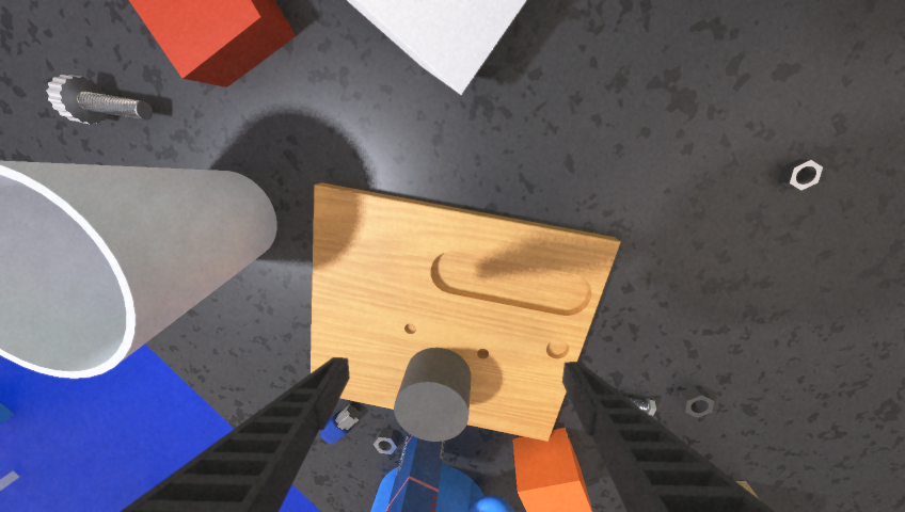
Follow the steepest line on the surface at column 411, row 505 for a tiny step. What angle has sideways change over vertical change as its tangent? Approximately 0°
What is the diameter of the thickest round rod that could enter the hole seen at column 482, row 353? Approximately 0.8 cm
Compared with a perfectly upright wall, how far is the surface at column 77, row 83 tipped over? Approximately 0°
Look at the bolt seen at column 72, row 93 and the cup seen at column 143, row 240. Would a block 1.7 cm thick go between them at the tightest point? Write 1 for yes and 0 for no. 1
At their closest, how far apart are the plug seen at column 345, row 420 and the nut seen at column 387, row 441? Approximately 2.0 cm
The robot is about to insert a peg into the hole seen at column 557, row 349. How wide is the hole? Approximately 1.4 cm
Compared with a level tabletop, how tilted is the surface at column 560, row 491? Approximately 0°
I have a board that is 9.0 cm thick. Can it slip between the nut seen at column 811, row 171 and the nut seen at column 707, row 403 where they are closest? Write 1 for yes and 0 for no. 1
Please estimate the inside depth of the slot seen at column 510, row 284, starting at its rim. Approximately 0.7 cm
